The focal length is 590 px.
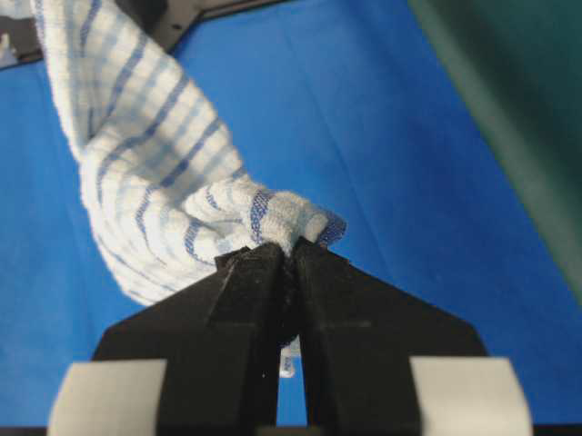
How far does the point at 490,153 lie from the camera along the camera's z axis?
0.524 meters

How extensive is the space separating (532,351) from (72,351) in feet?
1.187

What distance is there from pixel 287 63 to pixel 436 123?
0.482 feet

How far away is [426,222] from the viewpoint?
498 mm

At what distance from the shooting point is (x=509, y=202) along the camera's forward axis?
509mm

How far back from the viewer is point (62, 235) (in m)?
0.489

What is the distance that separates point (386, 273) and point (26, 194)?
310 mm

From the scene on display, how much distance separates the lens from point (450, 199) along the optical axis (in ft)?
1.662

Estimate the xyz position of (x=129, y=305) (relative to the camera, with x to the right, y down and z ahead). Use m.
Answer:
(-0.126, 0.063, 0.471)

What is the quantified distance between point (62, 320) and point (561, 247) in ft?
1.340

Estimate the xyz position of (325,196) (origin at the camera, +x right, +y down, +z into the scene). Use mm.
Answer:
(32, -25, 502)

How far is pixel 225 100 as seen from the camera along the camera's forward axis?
1.749ft

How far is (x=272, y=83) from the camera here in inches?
21.32

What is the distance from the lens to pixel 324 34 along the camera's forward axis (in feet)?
1.847

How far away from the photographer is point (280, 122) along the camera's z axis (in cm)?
52.7

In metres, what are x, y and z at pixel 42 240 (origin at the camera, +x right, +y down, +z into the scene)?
(-0.203, 0.011, 0.488)

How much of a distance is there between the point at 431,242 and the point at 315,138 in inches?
5.35

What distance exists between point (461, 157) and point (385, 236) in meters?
0.104
